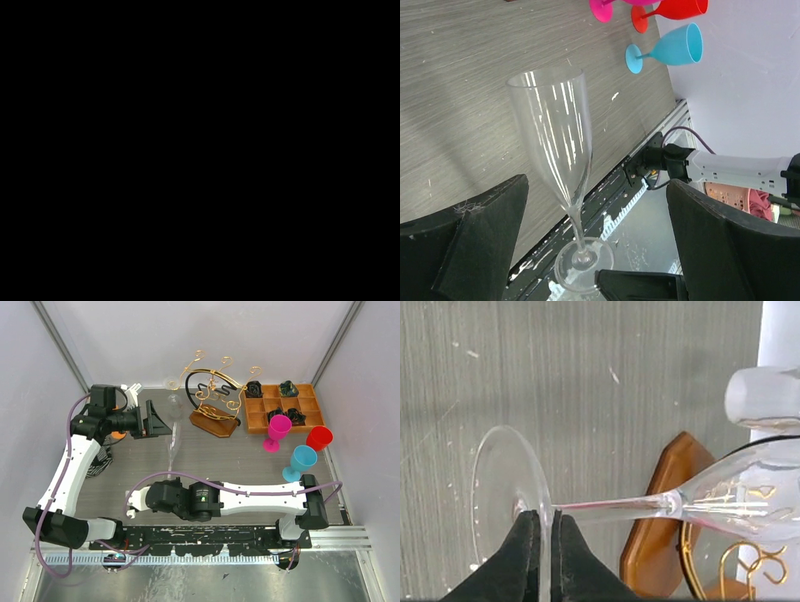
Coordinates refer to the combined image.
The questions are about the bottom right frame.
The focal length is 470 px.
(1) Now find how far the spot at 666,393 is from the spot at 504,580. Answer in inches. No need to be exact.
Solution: 20 inches
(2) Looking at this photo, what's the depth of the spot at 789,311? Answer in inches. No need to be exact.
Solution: 28 inches
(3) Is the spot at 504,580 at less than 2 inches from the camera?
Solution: No
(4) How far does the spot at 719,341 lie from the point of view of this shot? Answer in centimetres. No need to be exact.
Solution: 64 centimetres
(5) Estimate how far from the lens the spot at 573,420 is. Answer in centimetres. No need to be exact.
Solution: 47 centimetres
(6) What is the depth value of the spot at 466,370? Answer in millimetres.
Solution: 369 millimetres
